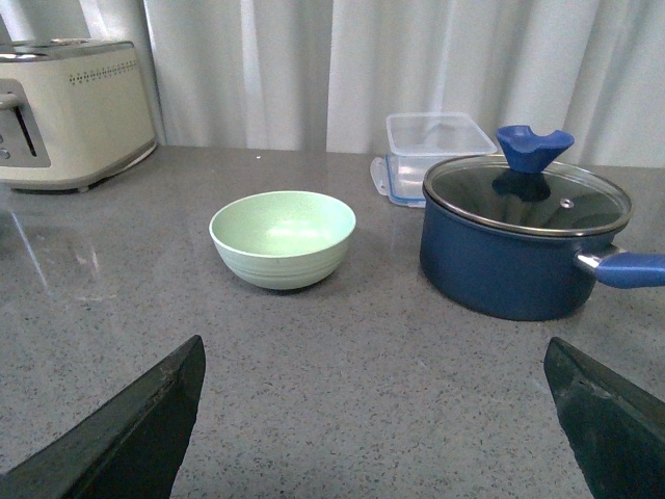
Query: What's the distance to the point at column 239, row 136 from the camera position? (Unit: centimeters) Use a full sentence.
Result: Measured from the camera, the point at column 239, row 136 is 76.8 centimeters away.
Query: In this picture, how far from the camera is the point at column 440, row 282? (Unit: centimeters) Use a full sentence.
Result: The camera sees the point at column 440, row 282 at a depth of 37.3 centimeters.
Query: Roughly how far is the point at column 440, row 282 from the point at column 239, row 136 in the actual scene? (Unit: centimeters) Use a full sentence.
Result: The point at column 440, row 282 and the point at column 239, row 136 sit about 53.7 centimeters from each other.
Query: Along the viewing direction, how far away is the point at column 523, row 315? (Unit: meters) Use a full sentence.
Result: The estimated depth of the point at column 523, row 315 from the camera is 0.340 meters.
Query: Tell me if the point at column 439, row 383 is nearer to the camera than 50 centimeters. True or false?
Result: True.
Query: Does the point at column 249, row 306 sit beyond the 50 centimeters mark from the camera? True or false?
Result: False.
